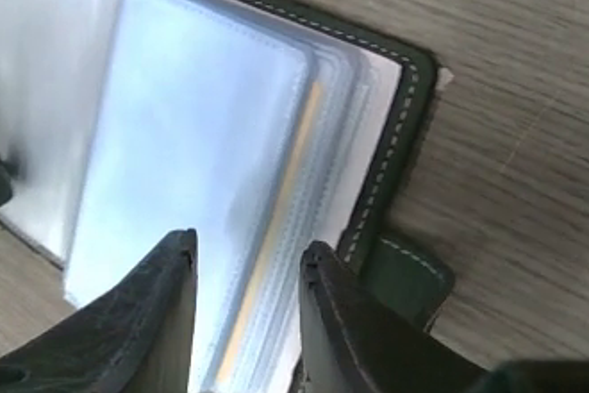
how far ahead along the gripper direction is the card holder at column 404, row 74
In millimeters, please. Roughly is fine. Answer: 27 mm
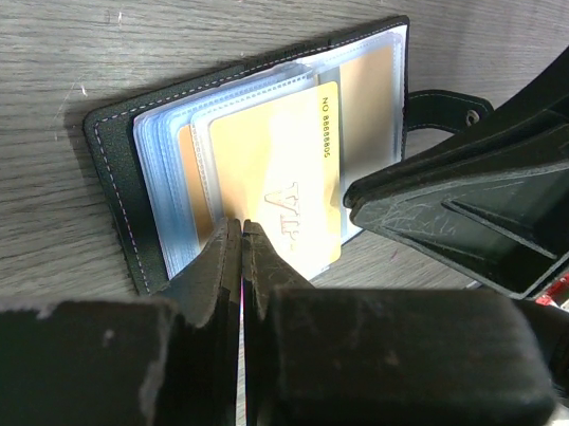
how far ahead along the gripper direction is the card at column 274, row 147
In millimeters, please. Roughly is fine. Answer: 27 mm
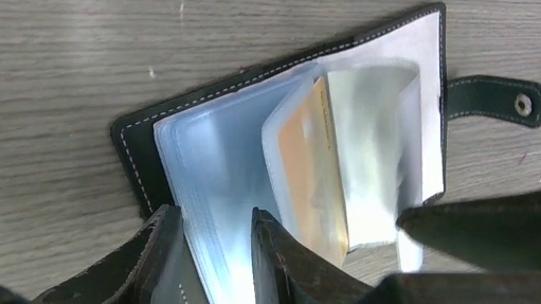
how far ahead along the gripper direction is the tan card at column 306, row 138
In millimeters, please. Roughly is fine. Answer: 26 mm
